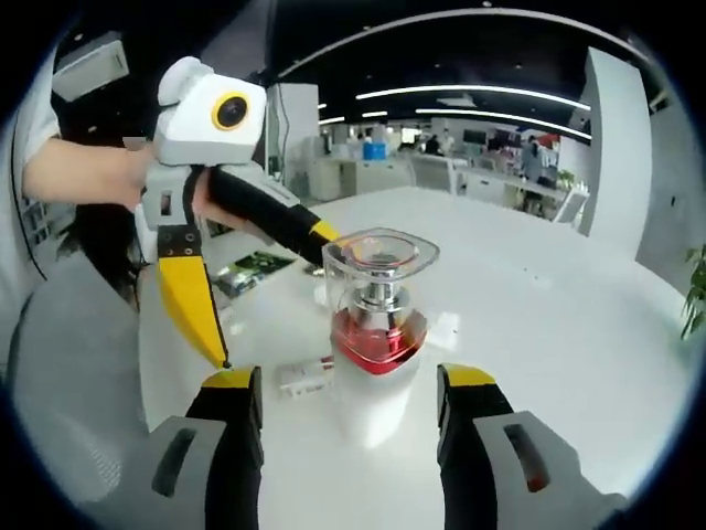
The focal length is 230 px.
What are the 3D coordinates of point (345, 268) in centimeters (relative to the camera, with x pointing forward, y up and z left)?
(8.5, -0.1, 0.1)

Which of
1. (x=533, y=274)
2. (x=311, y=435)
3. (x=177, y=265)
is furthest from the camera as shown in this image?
(x=533, y=274)

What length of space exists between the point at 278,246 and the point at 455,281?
1.234ft

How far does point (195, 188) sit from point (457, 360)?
292 millimetres

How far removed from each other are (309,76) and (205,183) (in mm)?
5354

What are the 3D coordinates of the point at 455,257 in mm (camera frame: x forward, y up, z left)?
(435, 16, -211)

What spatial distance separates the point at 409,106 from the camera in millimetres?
4671

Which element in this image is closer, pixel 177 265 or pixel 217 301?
pixel 177 265

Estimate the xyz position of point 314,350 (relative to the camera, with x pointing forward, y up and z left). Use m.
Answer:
(0.251, -0.096, 0.039)

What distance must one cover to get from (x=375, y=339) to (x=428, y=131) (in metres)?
6.075

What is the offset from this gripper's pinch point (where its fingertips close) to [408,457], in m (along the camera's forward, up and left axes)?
(0.010, -0.100, -0.036)

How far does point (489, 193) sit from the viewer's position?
189.1 cm

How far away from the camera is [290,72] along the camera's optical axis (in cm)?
339.1

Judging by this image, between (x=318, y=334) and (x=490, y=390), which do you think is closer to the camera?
(x=490, y=390)

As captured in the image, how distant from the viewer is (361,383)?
0.325ft

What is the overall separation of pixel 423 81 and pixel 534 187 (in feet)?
11.799

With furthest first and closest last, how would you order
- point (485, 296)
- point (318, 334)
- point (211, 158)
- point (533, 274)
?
point (533, 274)
point (485, 296)
point (318, 334)
point (211, 158)

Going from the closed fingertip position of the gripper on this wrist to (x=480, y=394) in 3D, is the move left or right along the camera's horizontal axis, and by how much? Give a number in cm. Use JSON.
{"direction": "right", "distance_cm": 4.0}

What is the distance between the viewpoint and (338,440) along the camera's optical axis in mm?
157

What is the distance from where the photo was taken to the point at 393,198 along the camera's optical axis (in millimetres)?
900

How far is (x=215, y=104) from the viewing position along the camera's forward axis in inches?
3.97

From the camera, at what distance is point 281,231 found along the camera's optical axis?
0.160 metres

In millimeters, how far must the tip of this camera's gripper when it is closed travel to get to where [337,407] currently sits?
98

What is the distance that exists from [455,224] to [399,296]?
605mm

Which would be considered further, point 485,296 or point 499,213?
point 499,213

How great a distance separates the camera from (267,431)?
0.527ft

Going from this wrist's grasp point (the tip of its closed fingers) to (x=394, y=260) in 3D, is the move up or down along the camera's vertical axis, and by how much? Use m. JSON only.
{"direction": "up", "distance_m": 0.057}
